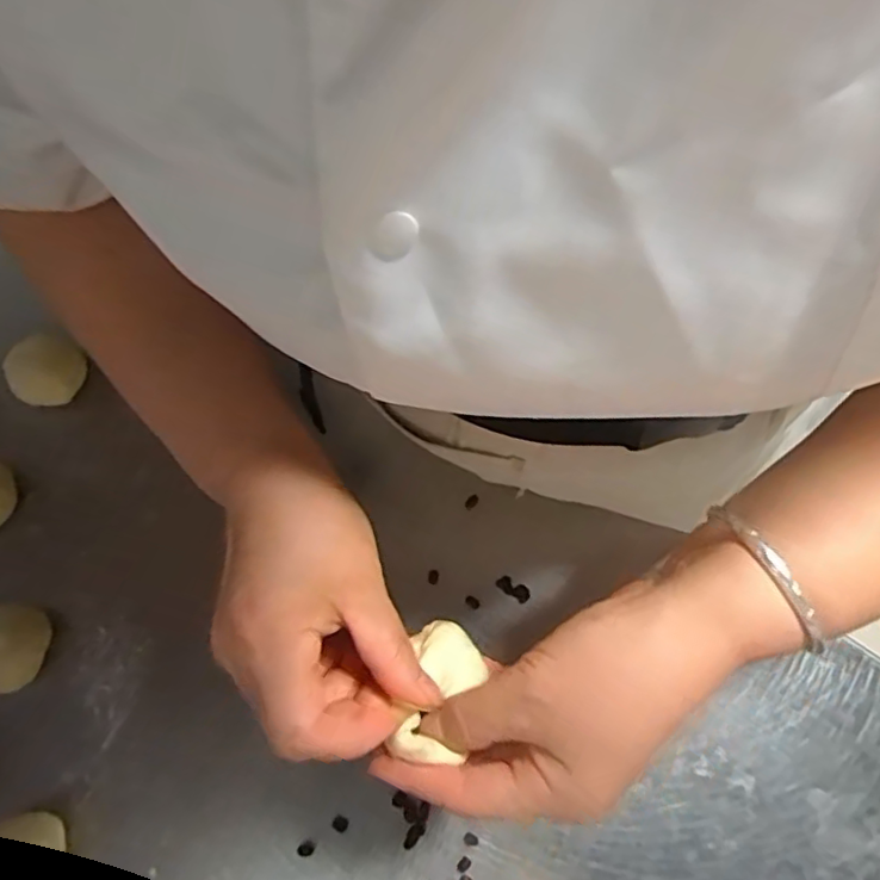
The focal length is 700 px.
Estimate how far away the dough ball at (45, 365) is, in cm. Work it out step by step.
Opposite edges: (2, 368), (89, 368)
Physical span ≈ 6.5 cm
Apparent span = 89 − 2 = 87 px
Distance = focal length × physical span ÷ apparent span = 700 × 6.5 ÷ 87 = 52.3 cm
